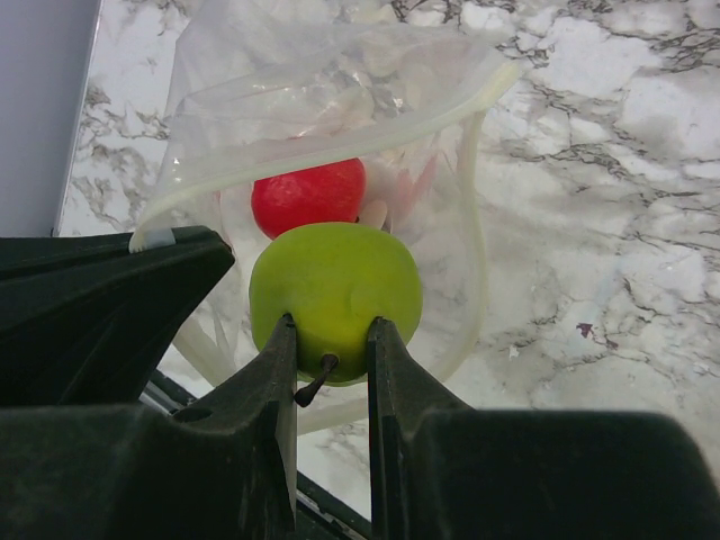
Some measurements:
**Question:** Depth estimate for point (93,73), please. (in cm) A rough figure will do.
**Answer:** about 45 cm

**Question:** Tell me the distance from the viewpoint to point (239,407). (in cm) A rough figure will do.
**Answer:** about 8 cm

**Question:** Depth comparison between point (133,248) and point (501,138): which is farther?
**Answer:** point (501,138)

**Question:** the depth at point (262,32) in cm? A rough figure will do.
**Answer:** about 36 cm

